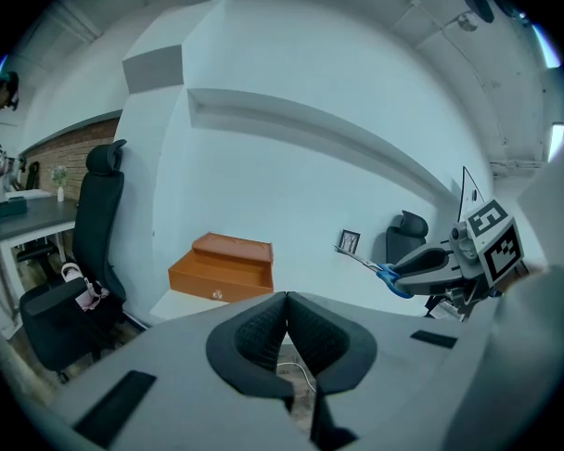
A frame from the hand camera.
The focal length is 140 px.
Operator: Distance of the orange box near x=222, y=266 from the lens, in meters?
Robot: Depth: 0.431 meters.
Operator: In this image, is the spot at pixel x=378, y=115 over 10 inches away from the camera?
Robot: yes
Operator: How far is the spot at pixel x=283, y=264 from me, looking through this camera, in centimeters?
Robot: I'd say 59.0 centimeters.
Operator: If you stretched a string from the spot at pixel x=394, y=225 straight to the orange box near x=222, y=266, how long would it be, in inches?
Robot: I get 49.7 inches.
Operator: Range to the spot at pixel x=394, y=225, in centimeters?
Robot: It's roughly 97.5 centimeters from the lens.
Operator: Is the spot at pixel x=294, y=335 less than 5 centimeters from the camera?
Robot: no
